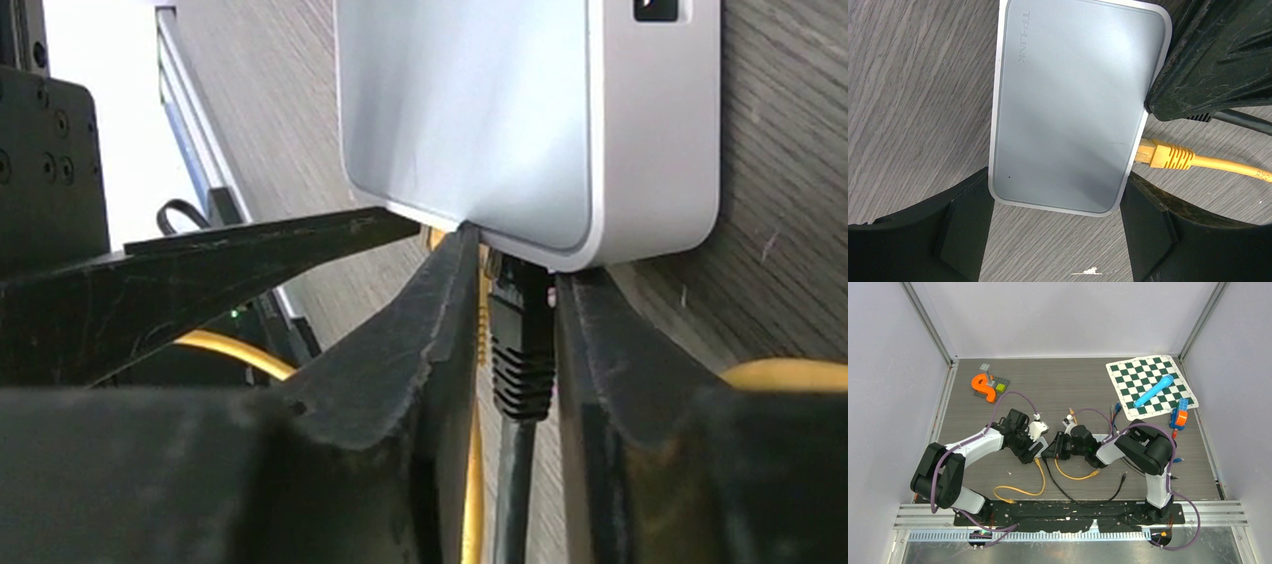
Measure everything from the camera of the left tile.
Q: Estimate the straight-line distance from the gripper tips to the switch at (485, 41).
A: About 4.0 cm.
